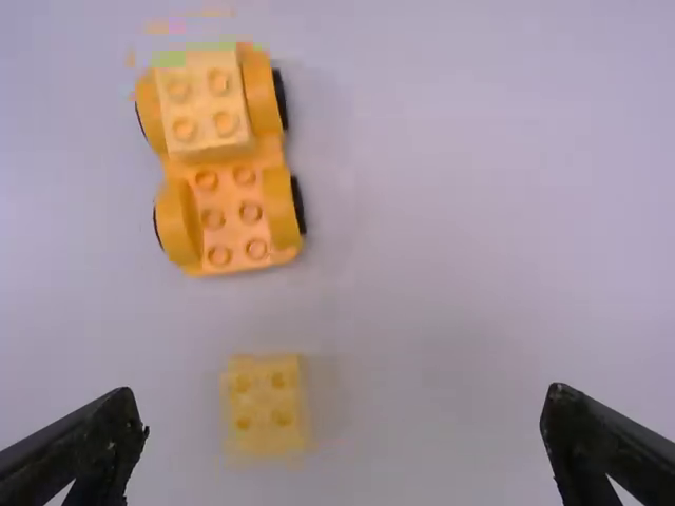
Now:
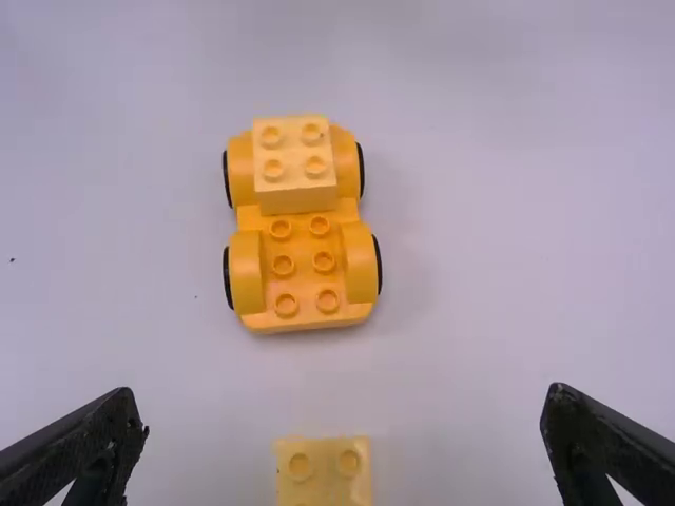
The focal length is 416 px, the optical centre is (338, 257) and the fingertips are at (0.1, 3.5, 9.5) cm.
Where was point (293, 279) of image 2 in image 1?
[222, 230]
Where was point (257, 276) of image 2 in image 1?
[185, 235]
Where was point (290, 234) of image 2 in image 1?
[214, 184]
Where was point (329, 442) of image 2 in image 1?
[263, 368]
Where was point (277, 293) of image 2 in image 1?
[208, 245]
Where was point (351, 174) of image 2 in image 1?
[269, 112]
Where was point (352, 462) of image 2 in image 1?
[281, 382]
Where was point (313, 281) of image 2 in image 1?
[241, 231]
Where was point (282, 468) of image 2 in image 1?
[227, 392]
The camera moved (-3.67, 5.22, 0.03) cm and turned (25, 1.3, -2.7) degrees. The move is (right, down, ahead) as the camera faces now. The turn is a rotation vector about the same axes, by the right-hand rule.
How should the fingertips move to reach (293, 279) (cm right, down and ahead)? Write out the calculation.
In image 1: (222, 230)
Lens distortion: small
Without the rotation = (222, 230) rotated by (-25, -1.3, 2.7) degrees = (200, 413)
Shift in y = 413 − 279 = 134 px
Pixels from centre = 413 − 257 = 156 px
Depth = (focal length × move down − pixels from centre × move ahead) ÷ shift = (416 × 5.22 − 156 × 0.03) ÷ 134 = (2171.52 − 4.68) ÷ 134 = 2166.84 ÷ 134 = 16.2 cm
Right of the camera = (x − centre x) × depth ÷ focal length = (293 − 338) × 16.2 ÷ 416 = -1.8 cm
Down from the camera = (y − centre y) × depth ÷ focal length = (279 − 257) × 16.2 ÷ 416 = 0.9 cm
Offset = (right, down, depth) − fingertips = (-1.8, 0.9, 16.2) − (0.1, 3.5, 9.5) = (-1.9, -2.6, 6.7) cm
If I closed now, would that point be between the fingertips? no
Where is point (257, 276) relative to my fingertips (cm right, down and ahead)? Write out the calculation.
In image 1: (185, 235)
Lens distortion: small
Without the rotation = (185, 235) rotated by (-25, -1.3, 2.7) degrees = (159, 417)
Shift in y = 417 − 276 = 141 px
Pixels from centre = 417 − 257 = 160 px
Depth = (focal length × move down − pixels from centre × move ahead) ÷ shift = (416 × 5.22 − 160 × 0.03) ÷ 141 = (2171.52 − 4.8) ÷ 141 = 2166.72 ÷ 141 = 15.4 cm
Right of the camera = (x − centre x) × depth ÷ focal length = (257 − 338) × 15.4 ÷ 416 = -3.0 cm
Down from the camera = (y − centre y) × depth ÷ focal length = (276 − 257) × 15.4 ÷ 416 = 0.7 cm
Offset = (right, down, depth) − fingertips = (-3.0, 0.7, 15.4) − (0.1, 3.5, 9.5) = (-3.1, -2.8, 5.9) cm
If I closed now, would that point be between the fingertips? no
